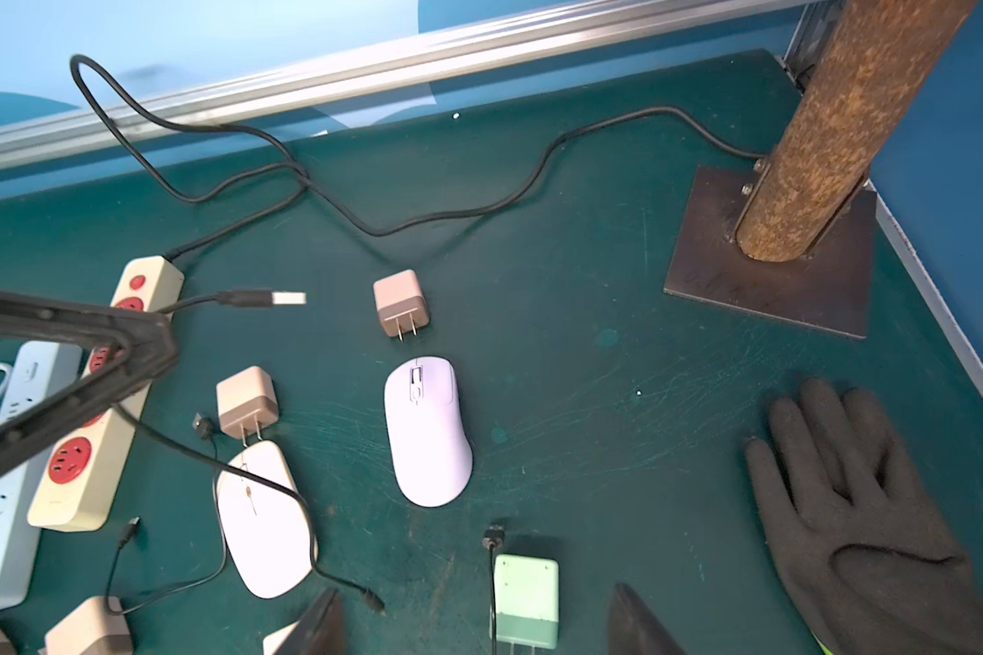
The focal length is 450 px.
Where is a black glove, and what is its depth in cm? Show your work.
Location: (874, 568)
Endpoints: (812, 632), (953, 539)
Apparent span = √((953 − 812)² + (632 − 539)²) = 169 px
Physical span ≈ 10.4 cm
Distance from the camera = focal length × physical span ÷ apparent span = 450 × 10.4 ÷ 169 = 27.7 cm
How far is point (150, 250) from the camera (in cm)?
52.7
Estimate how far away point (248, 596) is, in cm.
33.4
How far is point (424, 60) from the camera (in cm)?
46.0
